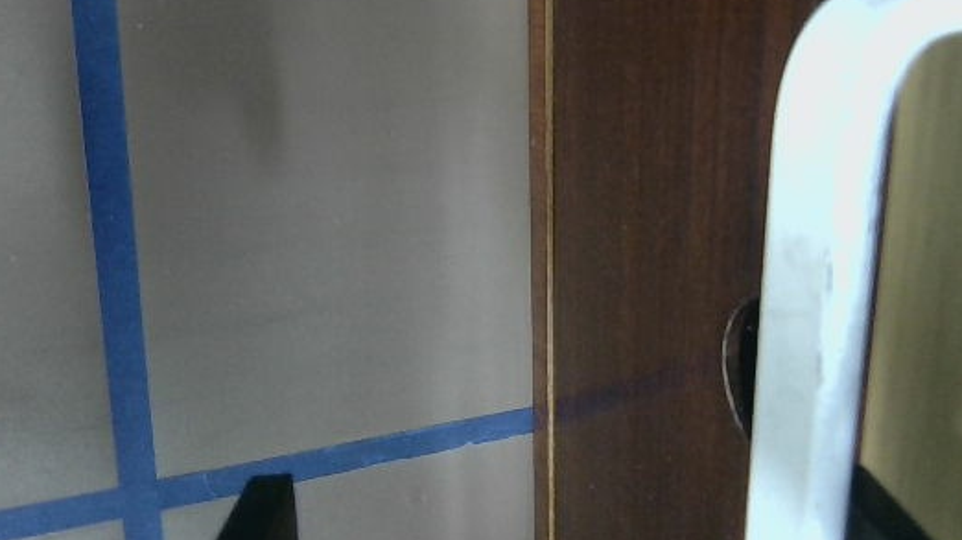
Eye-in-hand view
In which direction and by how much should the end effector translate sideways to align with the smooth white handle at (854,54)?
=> Taken left-right from the claw, the smooth white handle at (854,54) is located 3.4 centimeters to the right.
